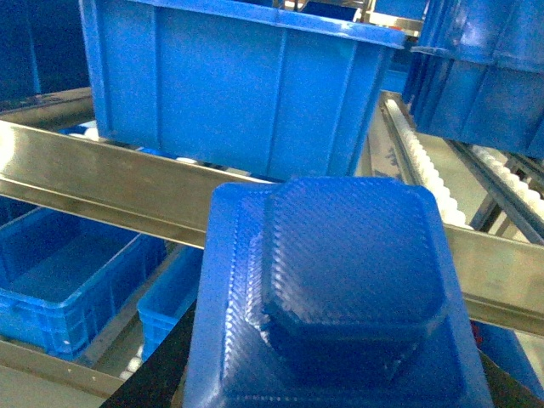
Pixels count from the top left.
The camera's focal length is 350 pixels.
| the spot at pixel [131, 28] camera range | 34.2 centimetres |
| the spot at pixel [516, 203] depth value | 50.6 centimetres |
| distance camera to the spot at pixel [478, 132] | 71.6 centimetres |
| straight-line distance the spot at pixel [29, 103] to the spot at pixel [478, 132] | 78.6 centimetres |
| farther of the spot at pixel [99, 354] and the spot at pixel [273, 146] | the spot at pixel [99, 354] |
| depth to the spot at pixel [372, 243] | 6.4 centimetres |
